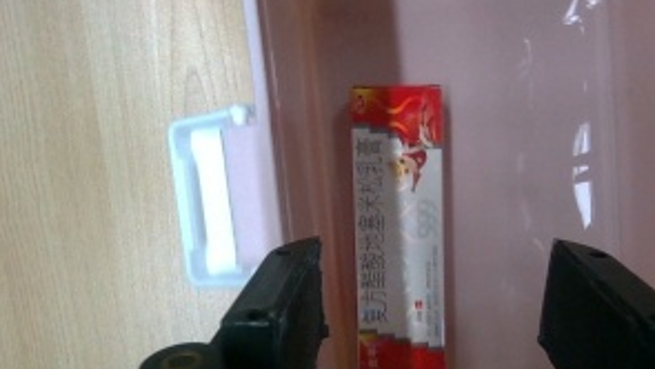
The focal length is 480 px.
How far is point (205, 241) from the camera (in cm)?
13.2
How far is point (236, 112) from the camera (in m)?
0.12
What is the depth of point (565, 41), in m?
0.23
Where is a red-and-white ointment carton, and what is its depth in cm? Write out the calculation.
Pixel: (398, 127)
Opposite edges: (357, 244), (443, 244)
Apparent size = 443 − 357 = 86 px
Physical size ≈ 3.8 cm
Depth = focal length × physical size ÷ apparent size = 480 × 3.8 ÷ 86 = 21.2 cm
